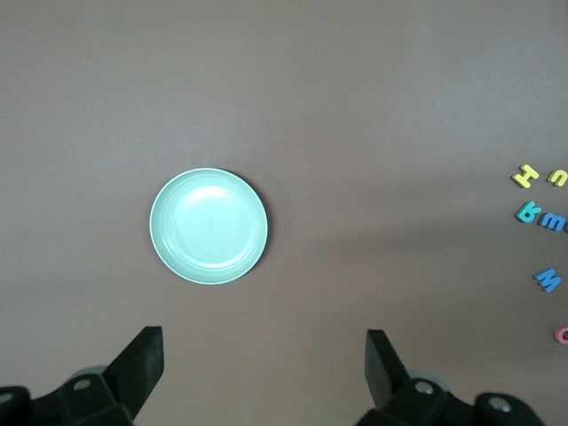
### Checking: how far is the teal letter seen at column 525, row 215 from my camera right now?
23.4 in

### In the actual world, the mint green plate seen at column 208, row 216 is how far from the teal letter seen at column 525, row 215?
21.8 in

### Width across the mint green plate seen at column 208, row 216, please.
7.9 in

